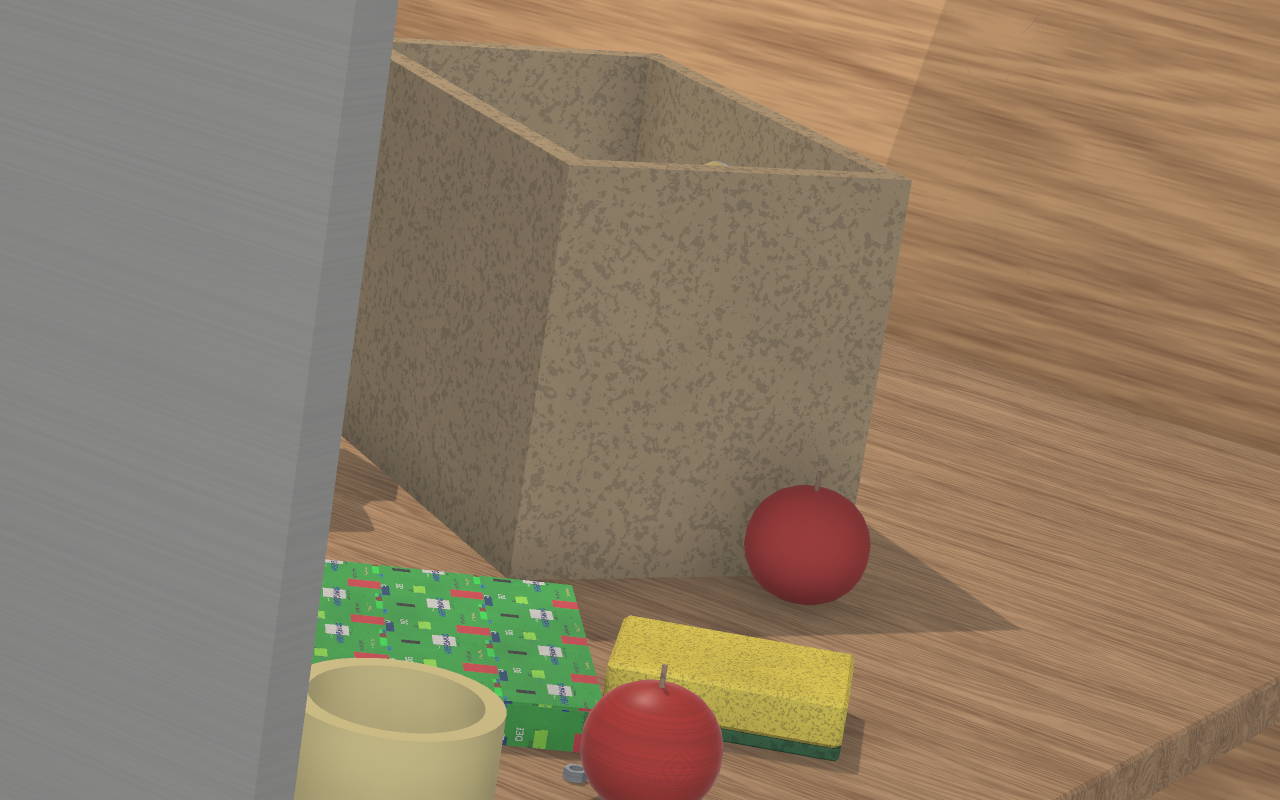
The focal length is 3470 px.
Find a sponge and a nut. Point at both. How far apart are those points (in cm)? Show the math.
Sponge: at (744, 683), depth: about 160.5 cm
Nut: at (574, 773), depth: about 153.3 cm
Difference in the image plane: about 8.4 cm
Depth difference = 160.5 - 153.3 = 7.2 cm
Distance = sqrt(difference in the image plane^2 + depth difference^2) = sqrt(8.4^2 + 7.2^2) = 11.1 cm
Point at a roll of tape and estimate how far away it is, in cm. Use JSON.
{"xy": [392, 756], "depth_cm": 142.4}
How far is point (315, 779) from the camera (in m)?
1.437
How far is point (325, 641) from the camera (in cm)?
159.8
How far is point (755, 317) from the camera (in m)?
1.802
